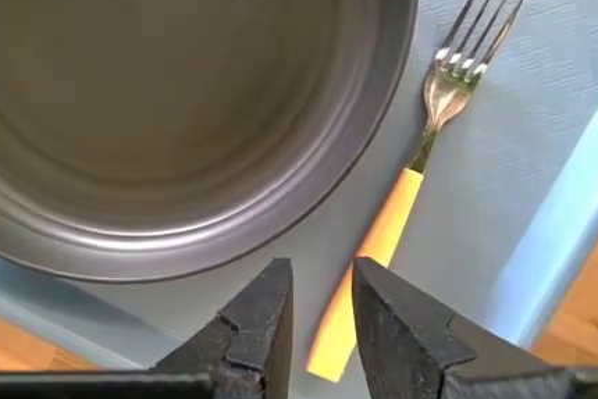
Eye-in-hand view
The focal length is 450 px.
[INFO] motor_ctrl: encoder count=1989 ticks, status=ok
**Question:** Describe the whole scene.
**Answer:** A dark, round dish or pan and a fork with a yellow-orange handle lie on a blue-grey surface like a tray. Two black gripper fingers reach in from the bottom, on either side of the fork's handle. An orange-brown surface shows at the lower corners.

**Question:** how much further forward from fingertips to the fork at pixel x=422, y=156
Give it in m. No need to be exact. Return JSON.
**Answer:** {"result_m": 0.12}

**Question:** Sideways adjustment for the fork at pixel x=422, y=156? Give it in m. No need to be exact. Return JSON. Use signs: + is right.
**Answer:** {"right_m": 0.06}

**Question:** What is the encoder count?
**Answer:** 1989 ticks

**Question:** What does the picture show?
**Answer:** A black gripper is over a yellow-handled fork, next to a dark round dish or pan on a blue-grey surface.

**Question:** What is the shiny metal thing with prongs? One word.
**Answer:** Fork

